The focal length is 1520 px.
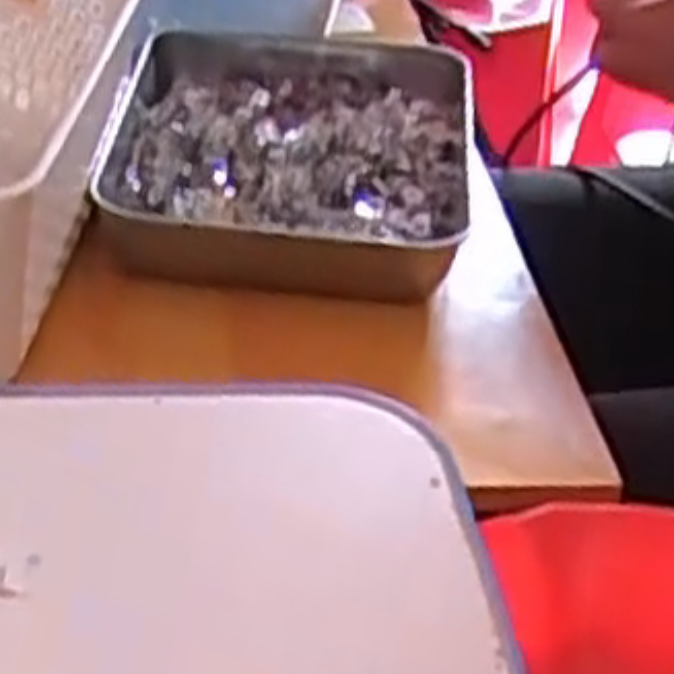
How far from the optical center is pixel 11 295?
677 mm

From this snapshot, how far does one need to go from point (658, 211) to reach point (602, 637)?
1.657 feet

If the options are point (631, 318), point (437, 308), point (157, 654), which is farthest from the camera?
point (631, 318)

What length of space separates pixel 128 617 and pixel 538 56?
0.97 m

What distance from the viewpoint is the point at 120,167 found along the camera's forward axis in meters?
0.86

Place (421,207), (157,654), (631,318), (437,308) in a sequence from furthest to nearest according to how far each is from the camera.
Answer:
(631,318) → (421,207) → (437,308) → (157,654)

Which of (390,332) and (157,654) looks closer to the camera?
(157,654)

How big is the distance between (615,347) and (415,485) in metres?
0.58

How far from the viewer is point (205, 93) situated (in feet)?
3.17

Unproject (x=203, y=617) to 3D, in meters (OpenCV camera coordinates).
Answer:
(-0.036, 0.076, 0.412)

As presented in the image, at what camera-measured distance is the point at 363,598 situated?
43.0 cm

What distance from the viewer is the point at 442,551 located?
443 mm

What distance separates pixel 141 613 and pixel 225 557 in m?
0.03

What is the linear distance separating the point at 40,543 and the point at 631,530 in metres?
0.31

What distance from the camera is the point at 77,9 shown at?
0.91 metres

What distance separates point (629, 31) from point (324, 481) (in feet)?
1.84

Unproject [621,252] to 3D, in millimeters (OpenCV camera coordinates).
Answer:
(185, -55, 1021)

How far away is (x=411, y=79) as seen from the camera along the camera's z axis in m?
0.99

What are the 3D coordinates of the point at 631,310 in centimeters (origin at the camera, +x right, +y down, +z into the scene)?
(18.6, -1.7, 98.8)

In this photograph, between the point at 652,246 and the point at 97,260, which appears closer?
the point at 97,260

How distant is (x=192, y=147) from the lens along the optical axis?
0.88 metres

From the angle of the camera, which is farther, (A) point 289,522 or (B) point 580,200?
(B) point 580,200

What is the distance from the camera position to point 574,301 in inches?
39.87
